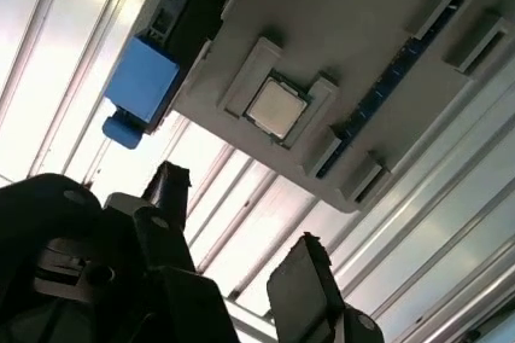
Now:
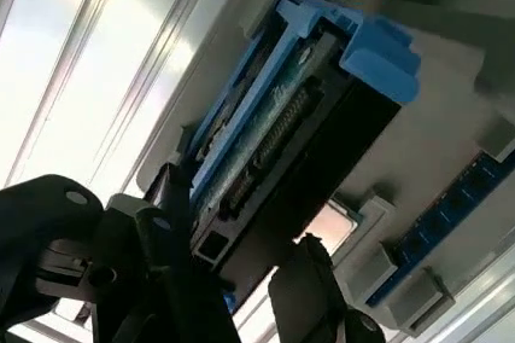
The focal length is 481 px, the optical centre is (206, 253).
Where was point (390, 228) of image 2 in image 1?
[335, 108]
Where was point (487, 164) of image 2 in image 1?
[411, 45]
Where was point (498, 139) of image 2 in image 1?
[420, 20]
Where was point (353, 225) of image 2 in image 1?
[304, 104]
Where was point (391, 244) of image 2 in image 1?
[338, 127]
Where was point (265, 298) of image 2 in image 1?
[234, 185]
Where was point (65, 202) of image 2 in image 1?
on the gripper
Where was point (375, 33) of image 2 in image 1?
out of view
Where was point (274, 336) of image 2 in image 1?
[243, 223]
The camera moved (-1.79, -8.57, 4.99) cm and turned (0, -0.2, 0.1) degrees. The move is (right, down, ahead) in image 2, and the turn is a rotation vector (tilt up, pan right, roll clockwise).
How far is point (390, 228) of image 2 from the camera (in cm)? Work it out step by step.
Same point in image 1: (335, 108)
Lens distortion: small
With the camera's turn undone = (335, 108) rotated by (0, 0.2, -0.1) degrees = (337, 108)
Disparity in y = 108 − 228 = -120 px
Pixels from centre = 108 − 253 = -145 px
Depth = (focal length × move down − pixels from centre × move ahead) ÷ disparity = (481 × (-8.57) − (-145) × 4.99) ÷ (-120) = (-4122.17 − (-723.55)) ÷ (-120) = -3398.62 ÷ (-120) = 28.3 cm
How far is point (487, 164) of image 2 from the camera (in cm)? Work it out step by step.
Same point in image 1: (411, 45)
Lens distortion: small
With the camera's turn undone = (411, 45) rotated by (0, 0.2, -0.1) degrees = (413, 44)
Disparity in y = 44 − 164 = -120 px
Pixels from centre = 44 − 253 = -209 px
Depth = (focal length × move down − pixels from centre × move ahead) ÷ disparity = (481 × (-8.57) − (-209) × 4.99) ÷ (-120) = (-4122.17 − (-1042.91)) ÷ (-120) = -3079.26 ÷ (-120) = 25.7 cm
